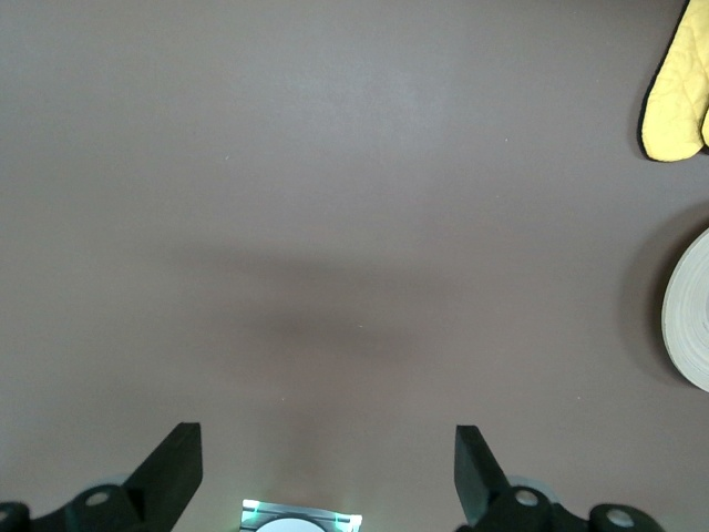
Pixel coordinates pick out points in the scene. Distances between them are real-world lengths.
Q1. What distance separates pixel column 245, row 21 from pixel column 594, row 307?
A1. Close to 24.4 inches.

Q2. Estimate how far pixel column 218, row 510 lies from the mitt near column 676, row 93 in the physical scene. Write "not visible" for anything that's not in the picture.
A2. Somewhere around 35.6 inches.

